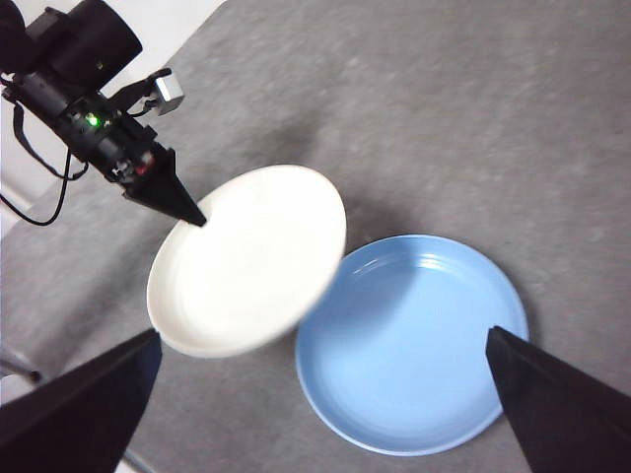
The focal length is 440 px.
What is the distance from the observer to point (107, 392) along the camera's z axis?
3.83 inches

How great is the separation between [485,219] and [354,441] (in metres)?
0.246

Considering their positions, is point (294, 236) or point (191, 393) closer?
point (294, 236)

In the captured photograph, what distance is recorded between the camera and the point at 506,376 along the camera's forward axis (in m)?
0.110

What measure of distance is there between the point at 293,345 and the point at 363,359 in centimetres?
7.5

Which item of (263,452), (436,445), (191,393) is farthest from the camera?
(191,393)

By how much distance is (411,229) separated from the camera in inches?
18.61

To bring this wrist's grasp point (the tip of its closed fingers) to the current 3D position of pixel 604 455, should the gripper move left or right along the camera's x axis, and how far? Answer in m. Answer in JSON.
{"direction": "right", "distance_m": 0.048}

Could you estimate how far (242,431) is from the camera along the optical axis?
0.412m

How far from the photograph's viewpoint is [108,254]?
61.5cm

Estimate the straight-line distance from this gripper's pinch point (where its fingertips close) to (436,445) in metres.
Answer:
0.265

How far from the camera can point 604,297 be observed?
0.371 metres

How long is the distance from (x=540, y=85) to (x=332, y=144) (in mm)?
256

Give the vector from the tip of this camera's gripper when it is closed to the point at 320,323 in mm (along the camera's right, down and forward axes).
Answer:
(-3, 57, 309)

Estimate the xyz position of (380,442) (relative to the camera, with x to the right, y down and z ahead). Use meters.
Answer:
(0.045, 0.165, 0.354)

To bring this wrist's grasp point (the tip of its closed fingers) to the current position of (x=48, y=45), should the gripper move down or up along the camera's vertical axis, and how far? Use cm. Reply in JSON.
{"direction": "up", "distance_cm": 17.3}

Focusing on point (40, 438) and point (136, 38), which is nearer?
point (40, 438)

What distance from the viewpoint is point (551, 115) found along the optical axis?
492 mm

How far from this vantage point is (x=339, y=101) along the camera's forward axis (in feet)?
2.071

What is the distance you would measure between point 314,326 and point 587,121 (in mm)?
358

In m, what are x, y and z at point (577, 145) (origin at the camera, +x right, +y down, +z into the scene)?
(0.261, -0.092, 0.460)

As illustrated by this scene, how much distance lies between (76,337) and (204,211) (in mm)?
261

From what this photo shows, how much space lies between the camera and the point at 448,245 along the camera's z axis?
42.1 cm

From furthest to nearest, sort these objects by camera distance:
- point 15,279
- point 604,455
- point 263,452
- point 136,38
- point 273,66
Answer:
point 273,66, point 15,279, point 263,452, point 136,38, point 604,455

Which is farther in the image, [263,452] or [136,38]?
[263,452]

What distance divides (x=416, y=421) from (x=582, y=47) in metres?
0.473

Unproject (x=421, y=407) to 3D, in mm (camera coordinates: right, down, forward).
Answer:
(81, 143, 369)
